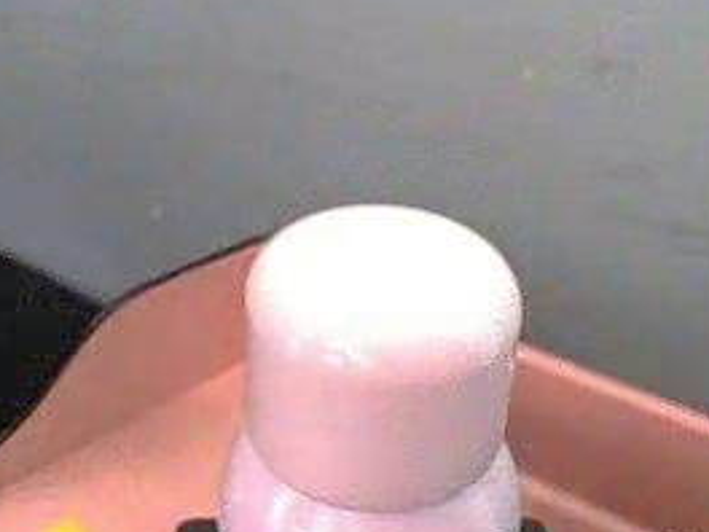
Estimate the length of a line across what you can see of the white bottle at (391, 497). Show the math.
Physical size ≈ 3.8 cm
Endpoints: (224, 497), (516, 497)
Size in the image = 516 - 224 = 292 px
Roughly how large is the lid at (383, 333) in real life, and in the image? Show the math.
Physical size ≈ 3.6 cm
Endpoints: (379, 509), (386, 208)
Size in the image = sqrt((386 - 379)^2 + (509 - 208)^2) = 301 px
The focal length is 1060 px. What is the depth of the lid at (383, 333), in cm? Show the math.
Depth = focal length * physical size / size in the image = 1060 * 3.6 / 301 = 12.7 cm
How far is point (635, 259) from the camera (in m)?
0.434
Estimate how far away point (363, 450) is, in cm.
12.0
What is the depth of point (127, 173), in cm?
65.2
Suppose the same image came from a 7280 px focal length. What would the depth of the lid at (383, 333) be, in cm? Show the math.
Depth = focal length * physical size / size in the image = 7280 * 3.6 / 301 = 87.1 cm
